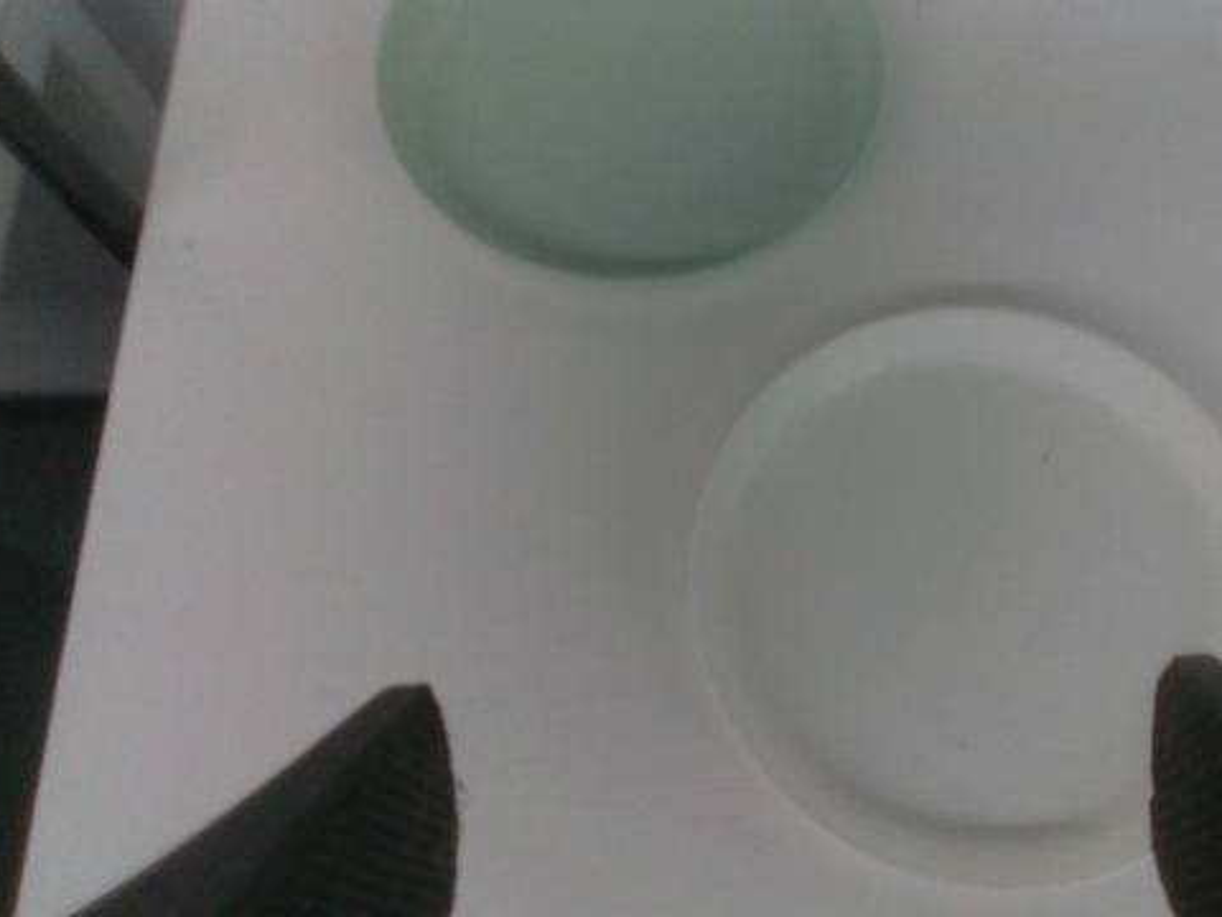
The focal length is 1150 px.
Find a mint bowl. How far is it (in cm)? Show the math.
Location: (627, 115)
Edges: (390, 138), (866, 138)
Apparent size = 866 - 390 = 476 px
Actual size ≈ 17.8 cm
Depth = focal length * actual size / apparent size = 1150 * 17.8 / 476 = 43.0 cm
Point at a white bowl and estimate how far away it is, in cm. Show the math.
Location: (991, 587)
Edges: (809, 816), (1149, 367)
Apparent size = sqrt((1149 - 809)^2 + (816 - 367)^2) = 563 px
Actual size ≈ 19.6 cm
Depth = focal length * actual size / apparent size = 1150 * 19.6 / 563 = 40.0 cm
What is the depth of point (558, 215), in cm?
42.9
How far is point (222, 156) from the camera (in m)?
0.440
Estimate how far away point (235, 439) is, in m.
0.400
